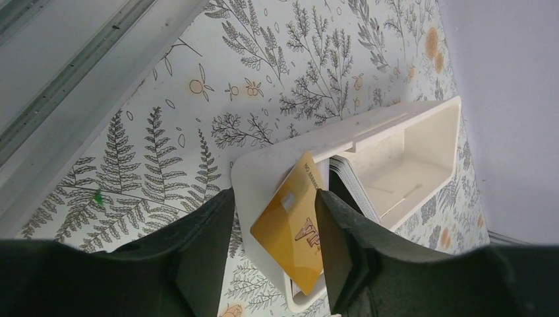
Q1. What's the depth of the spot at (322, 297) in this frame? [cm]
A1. 30.3 cm

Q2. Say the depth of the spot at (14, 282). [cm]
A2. 3.0 cm

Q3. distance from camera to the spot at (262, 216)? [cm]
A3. 13.6 cm

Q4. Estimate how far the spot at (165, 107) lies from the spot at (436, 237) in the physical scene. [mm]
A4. 552 mm

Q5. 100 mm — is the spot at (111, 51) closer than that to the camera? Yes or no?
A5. no

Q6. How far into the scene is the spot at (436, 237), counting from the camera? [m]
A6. 0.538 m

